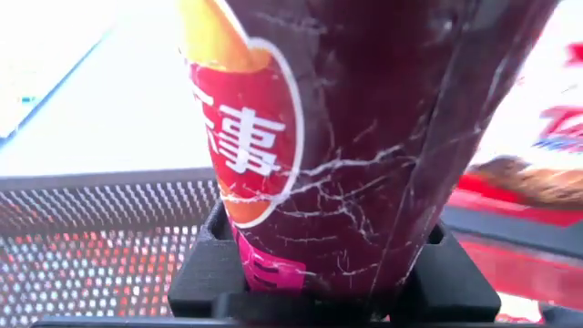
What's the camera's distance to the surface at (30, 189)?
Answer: 302 millimetres.
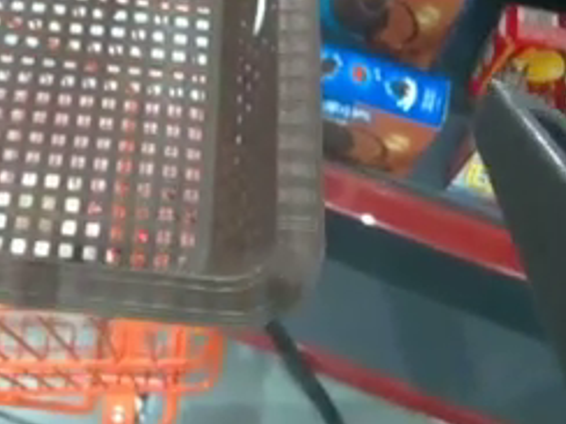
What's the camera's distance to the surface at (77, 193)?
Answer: 341 millimetres.
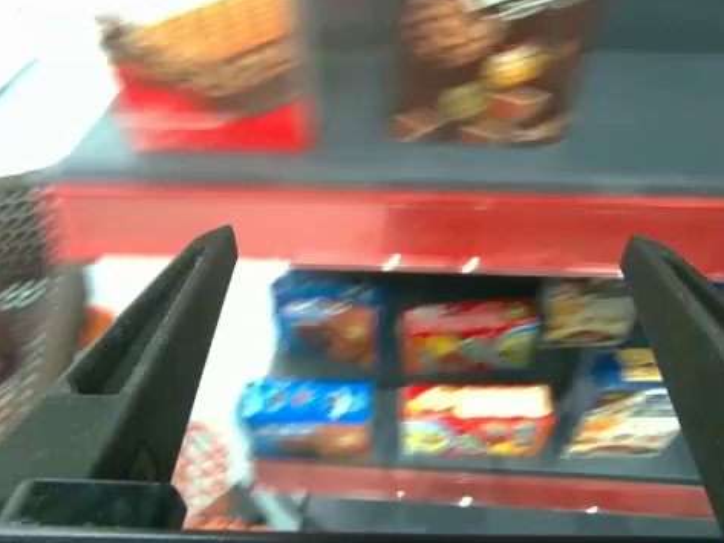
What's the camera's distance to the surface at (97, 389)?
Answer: 84 millimetres.
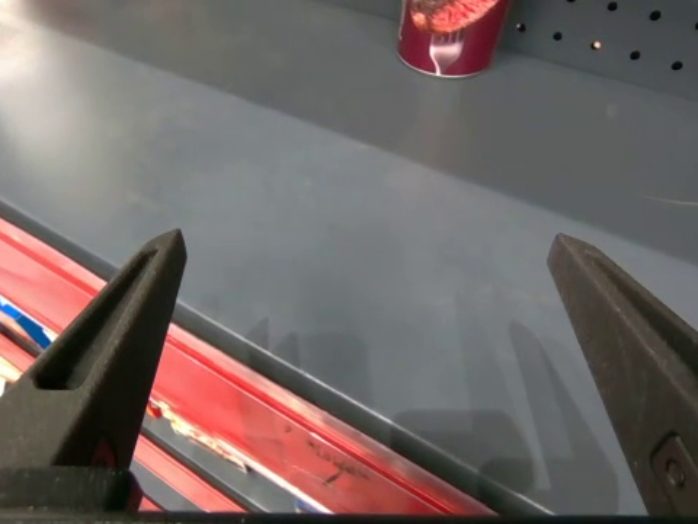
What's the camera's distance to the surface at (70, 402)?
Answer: 70 millimetres.
